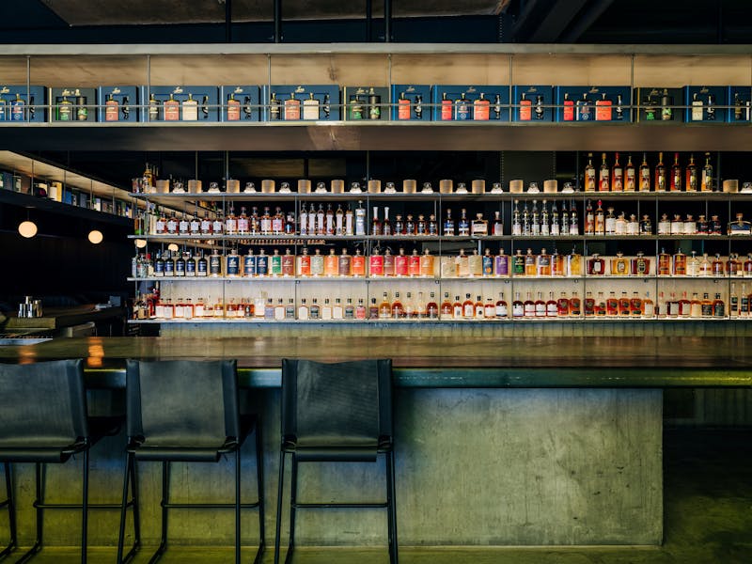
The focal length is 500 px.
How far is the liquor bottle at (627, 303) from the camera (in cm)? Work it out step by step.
Edges: (624, 291), (624, 316)
Physical span ≈ 23.5 cm
Span in the image = 316 - 291 = 25 px
Depth = focal length × physical span / span in the image = 500 × 23.5 / 25 = 470.0 cm
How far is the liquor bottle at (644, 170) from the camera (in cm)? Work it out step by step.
Edges: (644, 154), (644, 192)
Physical span ≈ 35.2 cm
Span in the image = 192 - 154 = 38 px
Depth = focal length × physical span / span in the image = 500 × 35.2 / 38 = 463.2 cm
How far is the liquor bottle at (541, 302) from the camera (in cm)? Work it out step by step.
Edges: (540, 291), (540, 317)
Physical span ≈ 24.4 cm
Span in the image = 317 - 291 = 26 px
Depth = focal length × physical span / span in the image = 500 × 24.4 / 26 = 469.2 cm
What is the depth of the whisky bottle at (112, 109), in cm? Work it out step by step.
Edges: (111, 94), (111, 121)
Physical span ≈ 21.1 cm
Span in the image = 121 - 94 = 27 px
Depth = focal length × physical span / span in the image = 500 × 21.1 / 27 = 390.7 cm
